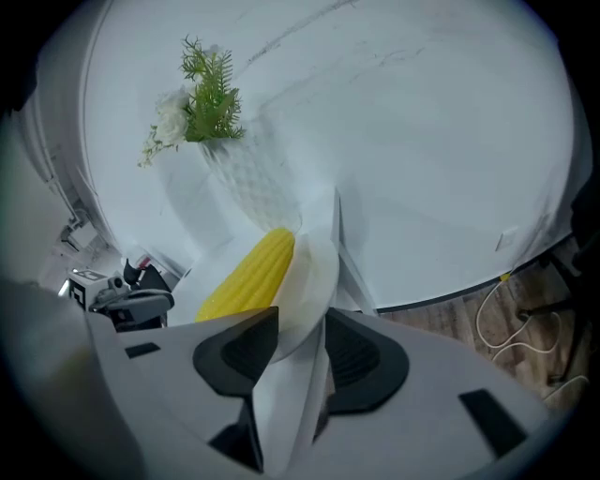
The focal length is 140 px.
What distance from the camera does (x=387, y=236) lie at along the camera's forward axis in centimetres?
33.7

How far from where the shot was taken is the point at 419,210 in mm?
267

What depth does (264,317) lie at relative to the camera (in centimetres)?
8.7

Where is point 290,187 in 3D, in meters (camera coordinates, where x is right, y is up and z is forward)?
(-0.024, 0.122, 0.321)

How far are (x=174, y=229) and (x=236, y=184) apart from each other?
678 millimetres

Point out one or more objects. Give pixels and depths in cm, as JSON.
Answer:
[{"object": "plate", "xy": [314, 281], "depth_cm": 14.2}]

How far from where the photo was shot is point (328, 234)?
18.6 cm

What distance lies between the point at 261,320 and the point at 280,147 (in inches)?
11.87

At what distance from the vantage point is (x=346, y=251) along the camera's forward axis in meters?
0.398

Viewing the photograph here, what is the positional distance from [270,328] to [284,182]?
0.298 meters

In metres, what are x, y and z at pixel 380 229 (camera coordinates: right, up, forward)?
(0.201, 0.027, 0.328)

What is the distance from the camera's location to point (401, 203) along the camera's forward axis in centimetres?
27.1

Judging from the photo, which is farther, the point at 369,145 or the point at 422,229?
the point at 422,229

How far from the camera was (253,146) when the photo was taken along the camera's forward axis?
271 millimetres

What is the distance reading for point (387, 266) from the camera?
16.26 inches

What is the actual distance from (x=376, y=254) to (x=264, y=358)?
15.59 inches

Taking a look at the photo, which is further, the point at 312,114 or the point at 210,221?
the point at 210,221
